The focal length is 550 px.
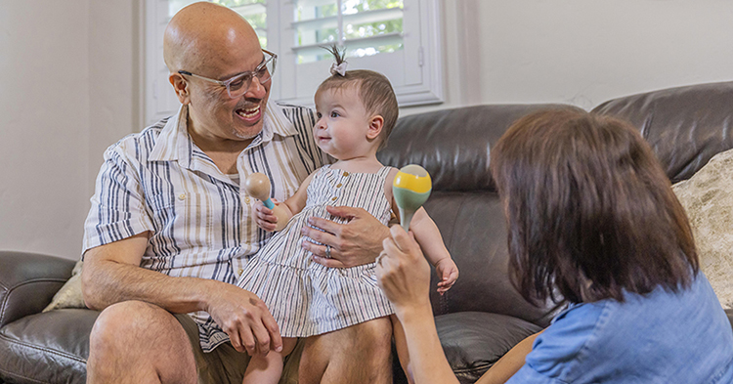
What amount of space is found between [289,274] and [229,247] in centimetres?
25

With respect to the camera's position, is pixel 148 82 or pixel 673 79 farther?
pixel 148 82

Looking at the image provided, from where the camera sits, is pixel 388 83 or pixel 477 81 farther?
pixel 477 81

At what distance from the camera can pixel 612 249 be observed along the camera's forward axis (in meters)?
0.69

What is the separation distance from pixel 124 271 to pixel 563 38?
184 cm

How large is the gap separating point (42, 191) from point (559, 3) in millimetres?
2618

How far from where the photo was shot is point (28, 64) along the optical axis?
2.73 m

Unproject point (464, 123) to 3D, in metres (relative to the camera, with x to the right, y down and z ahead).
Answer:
(0.37, -0.26, 2.04)

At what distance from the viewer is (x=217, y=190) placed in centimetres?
141

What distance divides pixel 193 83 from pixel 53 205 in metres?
1.87

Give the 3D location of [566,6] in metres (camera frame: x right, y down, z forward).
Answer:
(0.81, -0.75, 2.21)

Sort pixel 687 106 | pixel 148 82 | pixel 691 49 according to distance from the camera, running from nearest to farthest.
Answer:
1. pixel 687 106
2. pixel 691 49
3. pixel 148 82

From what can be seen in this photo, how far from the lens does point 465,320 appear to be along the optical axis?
144 centimetres

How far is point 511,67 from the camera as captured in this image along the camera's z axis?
2301mm

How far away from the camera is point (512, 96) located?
230cm

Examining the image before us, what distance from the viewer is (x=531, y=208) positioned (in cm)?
72

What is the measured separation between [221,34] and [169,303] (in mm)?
678

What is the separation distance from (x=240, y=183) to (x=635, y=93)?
155cm

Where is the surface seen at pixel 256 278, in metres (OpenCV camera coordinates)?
(-0.25, 0.19, 1.22)

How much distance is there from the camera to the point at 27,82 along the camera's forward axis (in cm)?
272

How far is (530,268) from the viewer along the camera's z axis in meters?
0.74

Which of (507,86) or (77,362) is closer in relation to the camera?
(77,362)

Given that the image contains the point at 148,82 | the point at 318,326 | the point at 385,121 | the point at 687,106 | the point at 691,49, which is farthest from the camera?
the point at 148,82
